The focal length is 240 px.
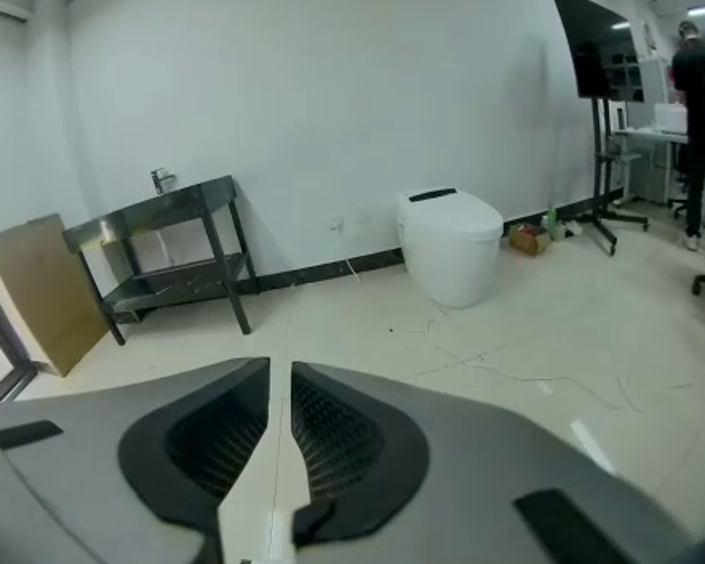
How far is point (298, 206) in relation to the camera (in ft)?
5.029

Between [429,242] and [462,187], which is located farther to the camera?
[462,187]

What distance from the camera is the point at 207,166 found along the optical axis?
4.143 feet

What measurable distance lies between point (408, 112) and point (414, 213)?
2.371 ft

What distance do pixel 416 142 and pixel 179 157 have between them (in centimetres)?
161.4

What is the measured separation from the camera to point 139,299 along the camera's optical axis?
3.529 feet

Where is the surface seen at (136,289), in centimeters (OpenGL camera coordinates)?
(-135.4, -10.5, -116.5)

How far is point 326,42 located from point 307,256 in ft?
4.768

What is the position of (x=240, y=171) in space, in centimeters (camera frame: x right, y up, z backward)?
(-70.1, 71.0, -133.3)

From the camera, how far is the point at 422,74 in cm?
128.1

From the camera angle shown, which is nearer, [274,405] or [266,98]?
[274,405]

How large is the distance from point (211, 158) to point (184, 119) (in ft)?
1.101

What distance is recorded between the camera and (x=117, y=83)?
786 mm

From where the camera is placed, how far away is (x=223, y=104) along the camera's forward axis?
1.097 m

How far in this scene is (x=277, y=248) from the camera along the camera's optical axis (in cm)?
164.6

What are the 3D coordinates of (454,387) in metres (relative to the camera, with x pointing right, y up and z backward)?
(0.408, -0.412, -0.945)

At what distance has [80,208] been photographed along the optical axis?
963 millimetres

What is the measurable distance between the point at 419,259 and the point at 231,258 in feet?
3.864

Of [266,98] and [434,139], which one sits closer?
[266,98]

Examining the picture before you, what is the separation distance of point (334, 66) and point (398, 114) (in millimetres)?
513

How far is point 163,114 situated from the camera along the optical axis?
1011 mm
